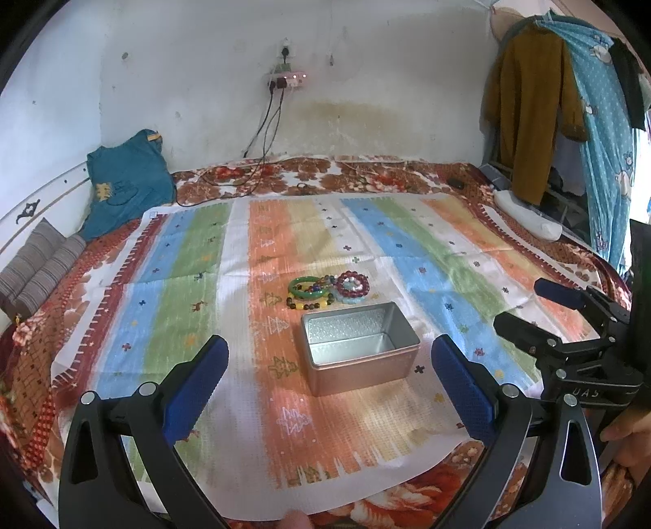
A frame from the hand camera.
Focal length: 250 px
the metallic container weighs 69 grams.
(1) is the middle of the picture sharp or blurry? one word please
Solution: sharp
(2) Given point (529, 277) and the floral bedspread near (326, 174), return the one closer to the camera. Format: JSON
Solution: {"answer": "point (529, 277)"}
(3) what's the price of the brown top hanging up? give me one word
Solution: unknown
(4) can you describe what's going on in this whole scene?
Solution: a striped, multicoloured cloth is spread over a floral bedspread, with an open metallic container and some beaded bracelets sitting on it. black gripper arms with blue pads reach in from the bottom and right. behind them there's a stained white wall with plugs and cables, plus some clothes hanging on the right.
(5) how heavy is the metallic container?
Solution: it weighs 69 grams.
(6) what is distance of the power strip near (287, 77) to the camera
Use mm. Format: JSON
Solution: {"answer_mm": 805}
(7) is the point near (125, 178) closer than 2000 mm to the camera
Format: JSON
Solution: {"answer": true}
(8) What's the z-distance of point (368, 203) from the camera? Use mm. Format: JSON
Solution: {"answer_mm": 856}
